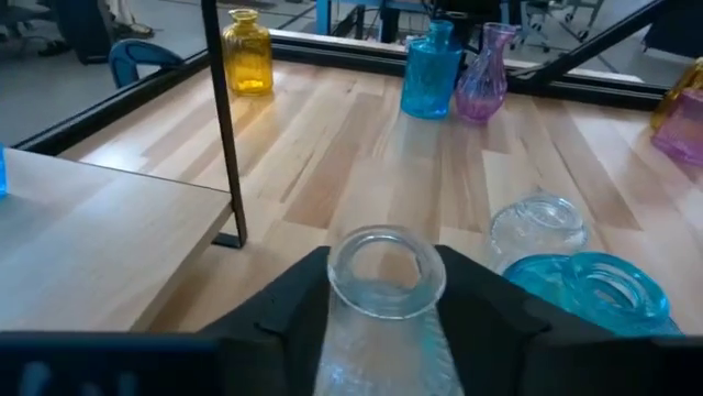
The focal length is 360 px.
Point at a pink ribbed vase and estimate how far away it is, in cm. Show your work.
Position in the image: (677, 139)
Opposite edges: (677, 98), (677, 158)
Span in the image = 158 - 98 = 60 px
True span ~ 7.1 cm
Distance from the camera = focal length * true span / span in the image = 360 * 7.1 / 60 = 42.6 cm
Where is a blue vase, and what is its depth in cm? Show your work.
Position in the image: (433, 53)
Opposite edges: (407, 65), (456, 72)
Span in the image = sqrt((456 - 407)**2 + (72 - 65)**2) = 49 px
True span ~ 6.1 cm
Distance from the camera = focal length * true span / span in the image = 360 * 6.1 / 49 = 44.8 cm
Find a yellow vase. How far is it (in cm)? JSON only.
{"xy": [245, 36], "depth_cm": 44.7}
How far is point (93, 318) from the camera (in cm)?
16.3
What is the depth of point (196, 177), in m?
0.33
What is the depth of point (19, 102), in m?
2.27
